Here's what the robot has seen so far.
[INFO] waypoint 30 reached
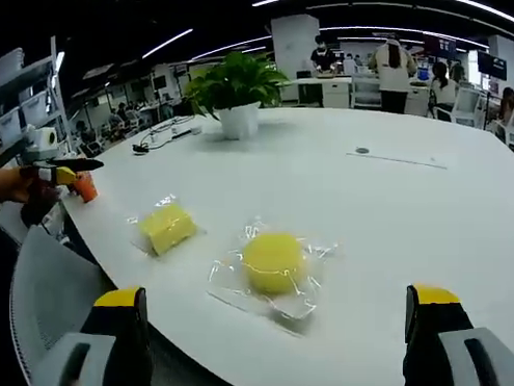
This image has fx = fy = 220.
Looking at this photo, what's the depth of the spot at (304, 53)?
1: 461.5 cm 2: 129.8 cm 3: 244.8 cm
1
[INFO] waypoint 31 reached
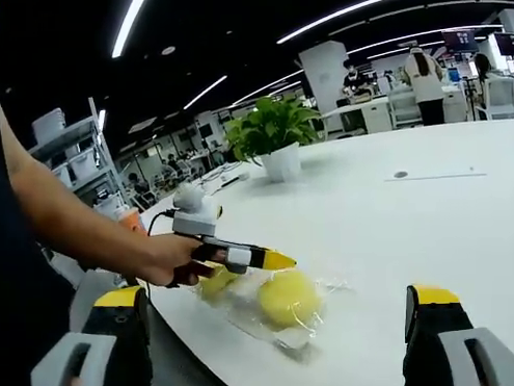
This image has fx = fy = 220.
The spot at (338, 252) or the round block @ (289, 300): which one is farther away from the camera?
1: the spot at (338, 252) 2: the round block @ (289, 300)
1
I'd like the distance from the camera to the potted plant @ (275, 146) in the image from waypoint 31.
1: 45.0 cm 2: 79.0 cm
2
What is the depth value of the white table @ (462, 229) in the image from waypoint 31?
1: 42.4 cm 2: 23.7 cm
2
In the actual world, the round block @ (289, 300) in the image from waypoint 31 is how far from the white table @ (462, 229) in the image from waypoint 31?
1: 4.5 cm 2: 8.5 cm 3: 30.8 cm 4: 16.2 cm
3
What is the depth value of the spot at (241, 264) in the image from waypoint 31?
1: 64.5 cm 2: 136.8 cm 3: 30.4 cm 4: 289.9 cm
3
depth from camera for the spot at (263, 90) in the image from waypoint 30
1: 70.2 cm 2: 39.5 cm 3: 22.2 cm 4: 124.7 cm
1
